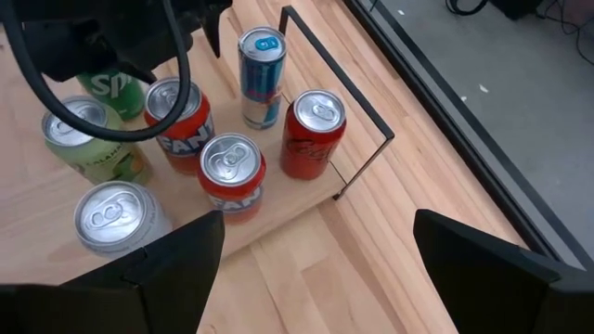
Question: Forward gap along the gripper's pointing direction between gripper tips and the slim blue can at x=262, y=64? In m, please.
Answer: About 0.243m.

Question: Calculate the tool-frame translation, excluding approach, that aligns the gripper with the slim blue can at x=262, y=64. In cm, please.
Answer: 4.6cm left / 4.7cm up.

